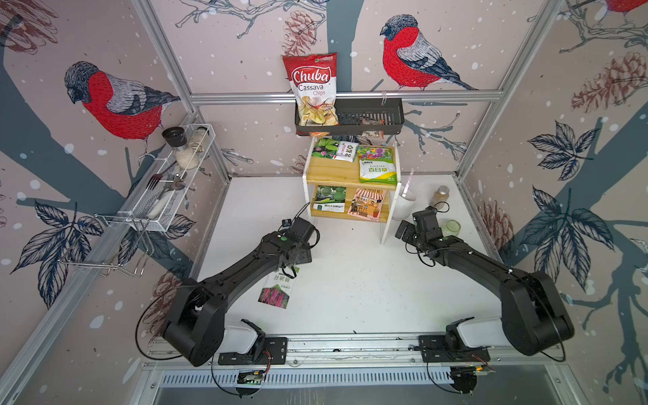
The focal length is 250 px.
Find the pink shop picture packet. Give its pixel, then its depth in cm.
(368, 204), 91.0 cm
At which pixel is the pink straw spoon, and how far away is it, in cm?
(405, 189), 103.5 cm
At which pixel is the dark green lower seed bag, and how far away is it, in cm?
(332, 199), 92.9 cm
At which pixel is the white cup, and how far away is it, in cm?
(410, 196), 102.8 cm
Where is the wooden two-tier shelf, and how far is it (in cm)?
(347, 181), 75.5 cm
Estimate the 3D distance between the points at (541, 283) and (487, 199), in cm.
70.5
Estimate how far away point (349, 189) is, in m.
0.960
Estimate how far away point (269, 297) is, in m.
0.853
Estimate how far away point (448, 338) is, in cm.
67.6
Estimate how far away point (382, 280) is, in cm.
89.1
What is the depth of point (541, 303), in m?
0.471
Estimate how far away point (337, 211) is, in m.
0.894
